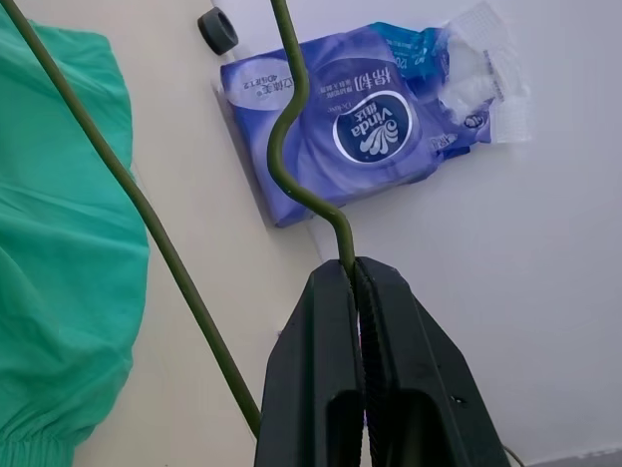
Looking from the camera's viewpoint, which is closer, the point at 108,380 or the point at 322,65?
the point at 108,380

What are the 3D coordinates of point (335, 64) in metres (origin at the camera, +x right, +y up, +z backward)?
(0.035, 0.242, -0.561)

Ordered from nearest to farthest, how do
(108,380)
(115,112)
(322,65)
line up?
(108,380)
(115,112)
(322,65)

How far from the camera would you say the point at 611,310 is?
1.989 ft

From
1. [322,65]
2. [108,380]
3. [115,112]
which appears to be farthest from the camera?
[322,65]

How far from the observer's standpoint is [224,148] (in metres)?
0.519

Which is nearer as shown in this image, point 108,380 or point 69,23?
point 108,380

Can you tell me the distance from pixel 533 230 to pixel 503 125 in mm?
170

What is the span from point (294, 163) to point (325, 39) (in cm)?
19.1

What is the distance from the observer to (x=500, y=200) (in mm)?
618

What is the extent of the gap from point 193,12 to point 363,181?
383 millimetres

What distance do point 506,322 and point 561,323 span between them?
0.269 ft

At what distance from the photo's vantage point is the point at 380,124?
0.561m

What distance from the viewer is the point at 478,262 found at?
2.087ft

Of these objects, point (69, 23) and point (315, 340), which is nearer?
point (315, 340)

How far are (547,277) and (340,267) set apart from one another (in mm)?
649

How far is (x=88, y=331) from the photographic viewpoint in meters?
0.186

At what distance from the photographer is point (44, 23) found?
292 millimetres

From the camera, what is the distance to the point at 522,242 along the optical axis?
0.620 meters

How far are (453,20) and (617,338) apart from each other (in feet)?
1.839

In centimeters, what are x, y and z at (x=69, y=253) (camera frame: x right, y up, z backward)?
(-12.8, -1.1, -20.5)

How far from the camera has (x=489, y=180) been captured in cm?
61.8

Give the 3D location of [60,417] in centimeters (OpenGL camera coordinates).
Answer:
(-10.6, -7.8, -16.3)
